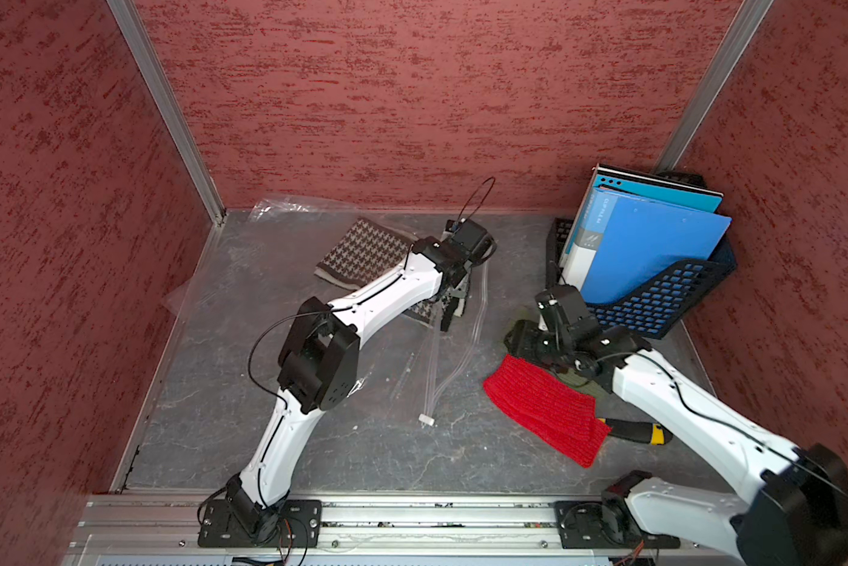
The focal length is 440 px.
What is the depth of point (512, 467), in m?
0.821
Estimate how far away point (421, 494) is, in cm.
80.4
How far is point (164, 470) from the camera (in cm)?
81.2
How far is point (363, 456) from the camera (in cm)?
82.7
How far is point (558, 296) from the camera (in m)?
0.636
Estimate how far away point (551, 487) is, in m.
0.799
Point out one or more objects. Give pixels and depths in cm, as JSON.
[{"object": "clear plastic vacuum bag", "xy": [289, 252], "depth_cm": 112.0}, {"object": "red knit scarf", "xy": [564, 417], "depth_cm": 85.2}, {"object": "houndstooth black white scarf", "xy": [367, 249], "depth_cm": 111.8}, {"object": "aluminium front rail", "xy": [353, 527], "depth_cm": 76.3}, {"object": "black mesh file basket", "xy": [653, 311], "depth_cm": 92.3}, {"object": "teal notebook", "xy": [628, 180], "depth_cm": 87.4}]
